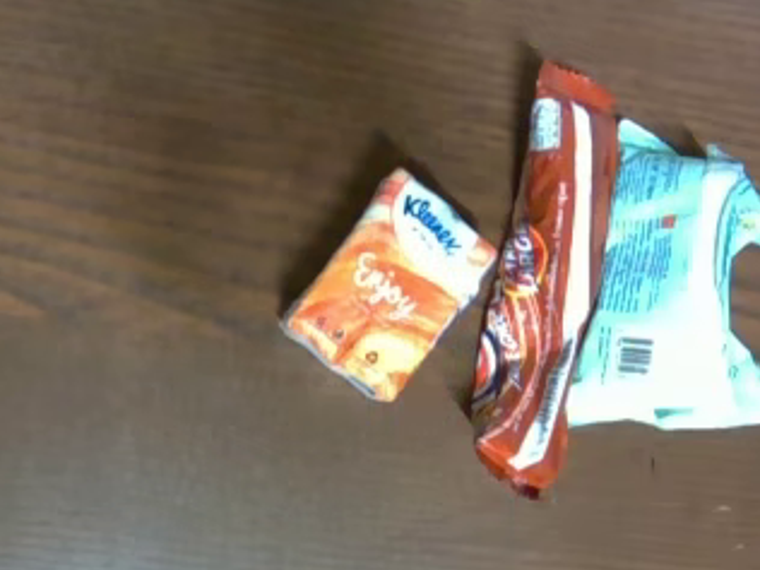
Side to side, the width of the brown snack bar at [554, 251] is about 37 mm.
Taking its longest dimension, the brown snack bar at [554, 251] measures about 162 mm.
From where the picture was taken, the teal packet is about 294 mm away.
